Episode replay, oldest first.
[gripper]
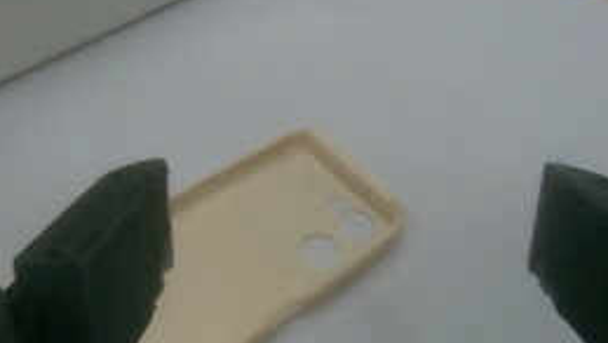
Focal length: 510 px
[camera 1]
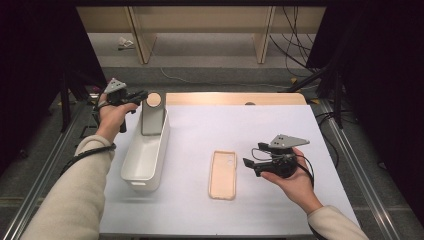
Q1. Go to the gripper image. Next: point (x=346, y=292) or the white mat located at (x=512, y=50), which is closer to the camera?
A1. point (x=346, y=292)

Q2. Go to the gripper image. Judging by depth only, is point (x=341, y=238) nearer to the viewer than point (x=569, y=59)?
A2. yep

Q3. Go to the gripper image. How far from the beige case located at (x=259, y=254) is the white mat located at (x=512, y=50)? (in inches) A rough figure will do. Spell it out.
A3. eight inches

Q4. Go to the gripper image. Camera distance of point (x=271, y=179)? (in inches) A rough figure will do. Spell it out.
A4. ten inches

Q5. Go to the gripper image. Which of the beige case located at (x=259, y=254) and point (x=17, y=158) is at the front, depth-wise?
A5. the beige case located at (x=259, y=254)

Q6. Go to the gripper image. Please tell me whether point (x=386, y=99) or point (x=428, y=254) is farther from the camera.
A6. point (x=386, y=99)

